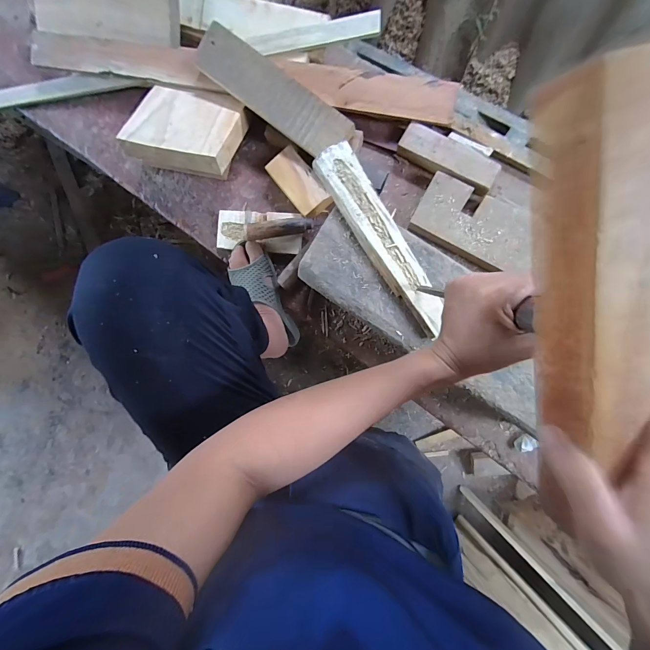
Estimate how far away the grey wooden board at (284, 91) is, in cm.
58.1
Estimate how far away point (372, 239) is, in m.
0.46
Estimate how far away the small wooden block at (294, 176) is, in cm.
60.6
